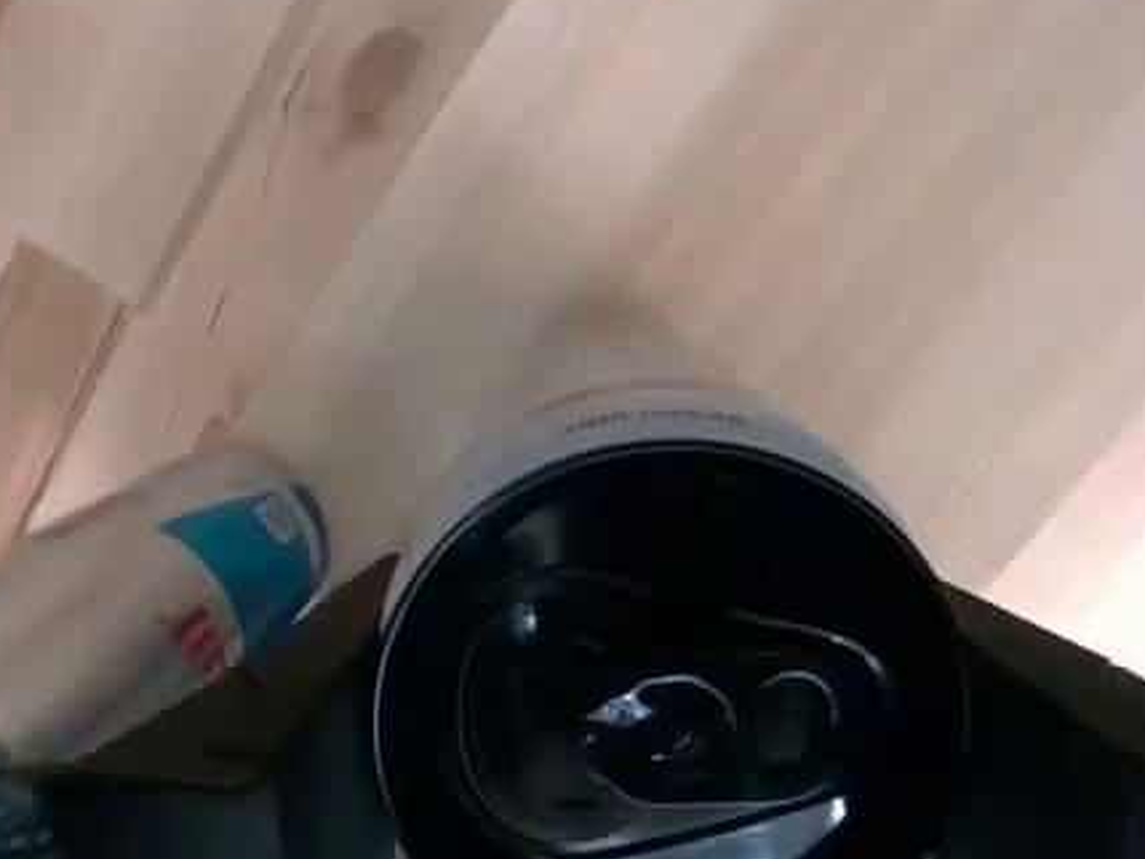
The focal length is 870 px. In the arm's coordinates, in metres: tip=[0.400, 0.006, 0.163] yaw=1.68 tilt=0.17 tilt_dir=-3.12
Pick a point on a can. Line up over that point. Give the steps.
Can: pixel (668, 713)
Spot straight below the gripper: (665, 589)
Gap right in the image ≈ -0.003 m
Gap up in the image ≈ -0.001 m
Image right, in the arm's axes = (cos(yaw), sin(yaw)) = (cos(1.68), sin(1.68)) = (-0.109, 0.994)
Image up, in the arm's axes = (-sin(yaw), cos(yaw)) = (-0.994, -0.109)
Move = gap right × image right + gap up × image up = -0.003 × (-0.109, 0.994) + (-0.001) × (-0.994, -0.109) = (0.001, -0.003) m
Target = tip + move = (0.400, 0.006) + (0.001, -0.003) = (0.401, 0.003) m
Distance to move = √(0.001² + (-0.003)²) = 0.003 m
Already lined up (within 0.02 m)? 0.003 < 0.02, so yes
